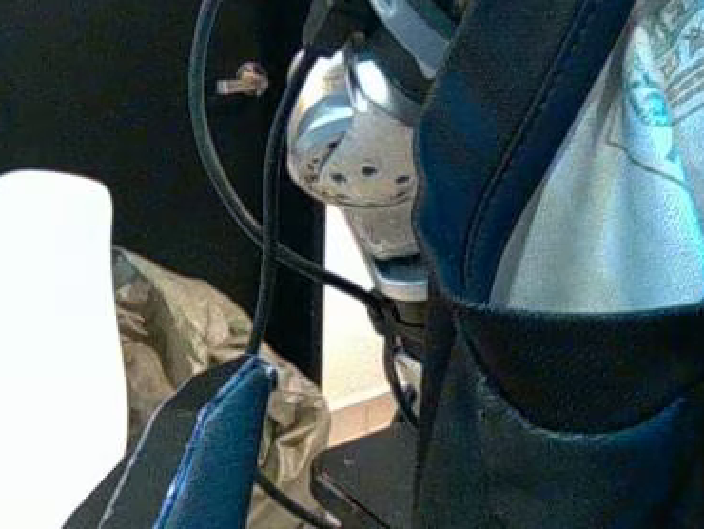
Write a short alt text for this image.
Close-up of dark fabric, looping black cables and a shiny silver object against a dark background.
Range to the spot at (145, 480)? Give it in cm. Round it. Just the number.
8
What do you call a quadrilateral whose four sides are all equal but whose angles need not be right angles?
A rhombus
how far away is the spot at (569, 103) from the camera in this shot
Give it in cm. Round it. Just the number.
13
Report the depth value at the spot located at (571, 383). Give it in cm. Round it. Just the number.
10
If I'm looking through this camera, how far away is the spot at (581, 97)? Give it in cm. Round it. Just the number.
13
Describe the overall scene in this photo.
Dark blue and black fabric fills much of the right side, with a pale printed cloth tucked behind it. A shiny silver object sits near the middle among dark cables, in front of a dark panel. A crumpled khaki item and a bright white shape are on the left.
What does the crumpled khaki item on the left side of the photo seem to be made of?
Thin, wrinkled fabric
